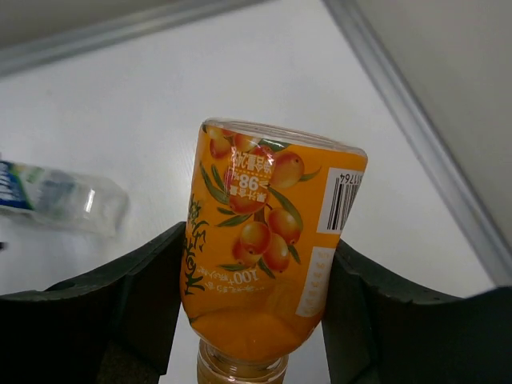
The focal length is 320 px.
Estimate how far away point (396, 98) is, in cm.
48.6
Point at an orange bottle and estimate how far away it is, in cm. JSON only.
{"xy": [274, 190], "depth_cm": 9.2}
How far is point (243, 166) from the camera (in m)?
0.093
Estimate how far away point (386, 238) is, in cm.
41.5
